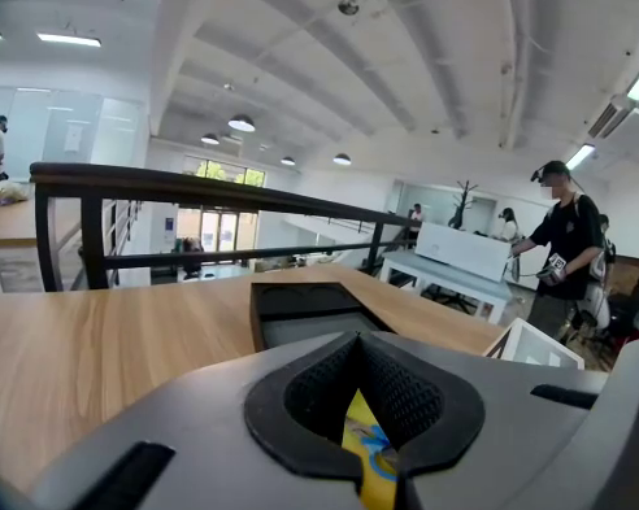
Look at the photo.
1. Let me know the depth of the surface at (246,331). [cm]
Its depth is about 35 cm.
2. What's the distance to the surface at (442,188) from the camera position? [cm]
That's 450 cm.
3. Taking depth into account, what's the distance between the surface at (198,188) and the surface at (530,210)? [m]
I'd say 5.82 m.
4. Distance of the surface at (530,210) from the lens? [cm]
Looks like 294 cm.
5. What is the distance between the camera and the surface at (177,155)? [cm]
Depth: 498 cm.
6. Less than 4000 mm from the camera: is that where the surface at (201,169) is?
nope
